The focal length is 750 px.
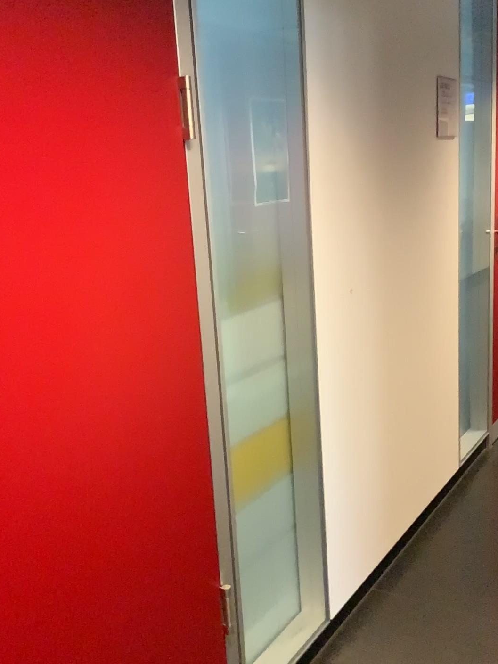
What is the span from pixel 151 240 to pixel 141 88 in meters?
0.29

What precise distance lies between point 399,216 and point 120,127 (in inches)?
54.4

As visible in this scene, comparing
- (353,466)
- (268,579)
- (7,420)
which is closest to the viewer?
(7,420)

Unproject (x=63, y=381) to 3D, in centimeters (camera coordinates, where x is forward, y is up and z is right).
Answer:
(132, -9, -32)

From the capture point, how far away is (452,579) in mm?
2570

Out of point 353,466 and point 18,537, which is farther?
point 353,466

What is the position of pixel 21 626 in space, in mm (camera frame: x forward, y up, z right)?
(1264, -490, -379)

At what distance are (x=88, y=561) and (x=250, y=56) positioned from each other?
1.25 metres

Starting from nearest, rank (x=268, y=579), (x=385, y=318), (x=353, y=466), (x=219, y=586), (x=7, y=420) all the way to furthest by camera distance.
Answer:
(x=7, y=420) < (x=219, y=586) < (x=268, y=579) < (x=353, y=466) < (x=385, y=318)

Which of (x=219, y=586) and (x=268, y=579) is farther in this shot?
(x=268, y=579)

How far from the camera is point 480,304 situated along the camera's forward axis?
11.1 feet

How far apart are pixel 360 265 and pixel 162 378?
36.9 inches

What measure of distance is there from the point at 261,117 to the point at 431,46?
107cm

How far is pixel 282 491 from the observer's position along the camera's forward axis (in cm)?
218

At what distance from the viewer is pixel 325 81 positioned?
203cm

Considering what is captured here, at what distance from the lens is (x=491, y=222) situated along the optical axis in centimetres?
341

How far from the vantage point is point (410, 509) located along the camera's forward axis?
2.87 meters

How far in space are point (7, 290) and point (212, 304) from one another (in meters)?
0.64

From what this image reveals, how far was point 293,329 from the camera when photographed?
6.95 feet

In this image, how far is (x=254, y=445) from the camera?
2097mm

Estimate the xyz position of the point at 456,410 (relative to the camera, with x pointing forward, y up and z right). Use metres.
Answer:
(3.21, -0.34, 0.89)

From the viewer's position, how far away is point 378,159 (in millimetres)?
2341

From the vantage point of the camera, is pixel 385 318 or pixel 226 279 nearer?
pixel 226 279
